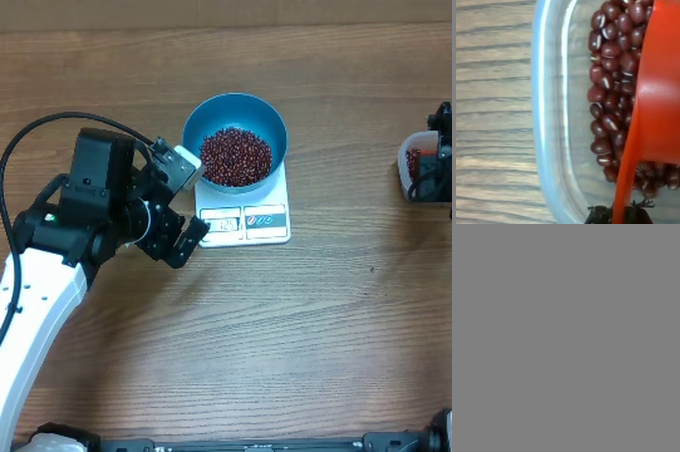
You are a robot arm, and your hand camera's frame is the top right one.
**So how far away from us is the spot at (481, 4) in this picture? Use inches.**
Approximately 7.2 inches.

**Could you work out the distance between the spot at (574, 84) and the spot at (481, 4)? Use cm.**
They're about 6.5 centimetres apart.

